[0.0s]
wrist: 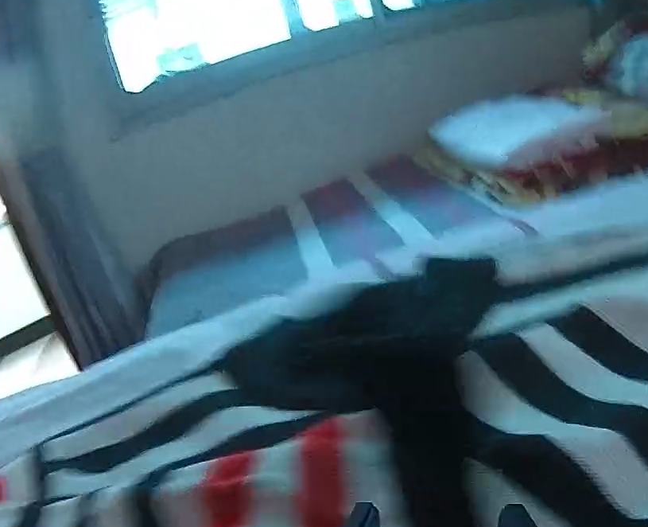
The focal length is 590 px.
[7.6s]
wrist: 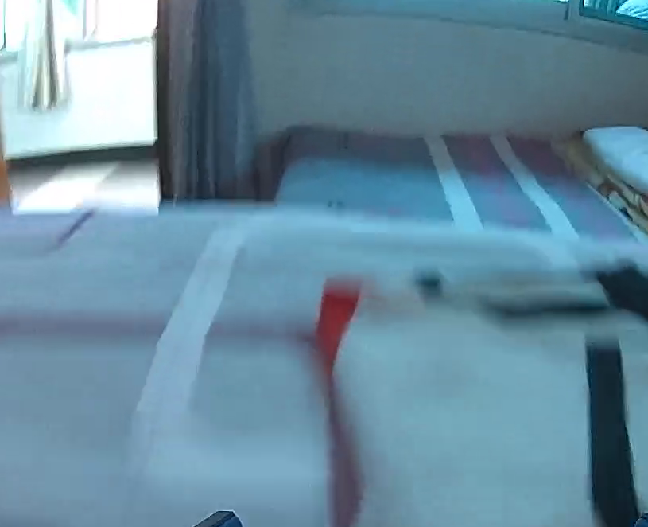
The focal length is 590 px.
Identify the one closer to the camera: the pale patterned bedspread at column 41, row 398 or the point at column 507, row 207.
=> pale patterned bedspread at column 41, row 398
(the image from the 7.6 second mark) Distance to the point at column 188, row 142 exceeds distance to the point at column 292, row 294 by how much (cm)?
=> 141.0
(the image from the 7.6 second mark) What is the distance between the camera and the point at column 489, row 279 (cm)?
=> 34.5
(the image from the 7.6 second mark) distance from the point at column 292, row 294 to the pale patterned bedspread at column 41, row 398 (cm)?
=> 14.8
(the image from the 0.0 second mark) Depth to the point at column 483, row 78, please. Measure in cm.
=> 187.4
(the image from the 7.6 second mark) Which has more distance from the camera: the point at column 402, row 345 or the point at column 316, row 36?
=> point at column 316, row 36
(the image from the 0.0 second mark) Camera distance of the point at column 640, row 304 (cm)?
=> 24.5
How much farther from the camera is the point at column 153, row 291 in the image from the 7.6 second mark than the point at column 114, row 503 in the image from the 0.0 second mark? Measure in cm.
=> 8.5
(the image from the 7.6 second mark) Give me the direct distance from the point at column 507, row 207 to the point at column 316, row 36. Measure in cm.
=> 85.2
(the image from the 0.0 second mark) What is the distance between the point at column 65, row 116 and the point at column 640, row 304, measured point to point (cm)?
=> 179.0
